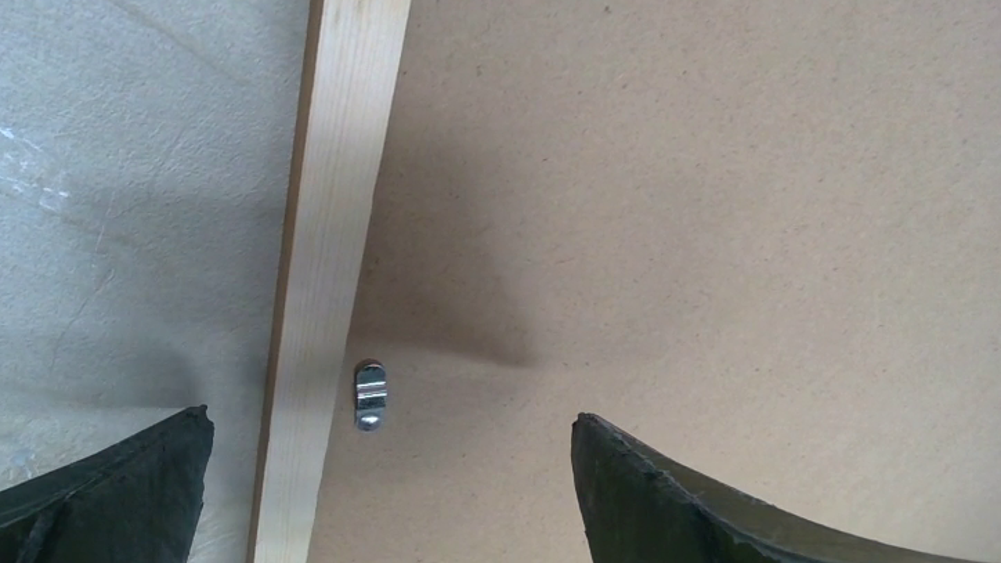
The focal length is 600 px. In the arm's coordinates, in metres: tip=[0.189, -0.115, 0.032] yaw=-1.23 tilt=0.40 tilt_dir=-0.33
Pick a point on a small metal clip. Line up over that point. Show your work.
Small metal clip: pixel (368, 374)
Where the gripper would land: (379, 387)
Error right in the picture ≈ -0.003 m
Error up in the picture ≈ 0.004 m
Picture right, in the arm's axes = (cos(yaw), sin(yaw)) = (cos(-1.23), sin(-1.23)) = (0.334, -0.942)
Picture up, in the arm's axes = (-sin(yaw), cos(yaw)) = (0.942, 0.334)
Move = error right × picture right + error up × picture up = -0.003 × (0.334, -0.942) + 0.004 × (0.942, 0.334) = (0.003, 0.004) m
Target = tip + move = (0.189, -0.115) + (0.003, 0.004) = (0.192, -0.111) m
Length of the move = √(0.003² + 0.004²) = 0.005 m
Lined up before the move (within 0.02 m)? 0.005 < 0.02, so yes
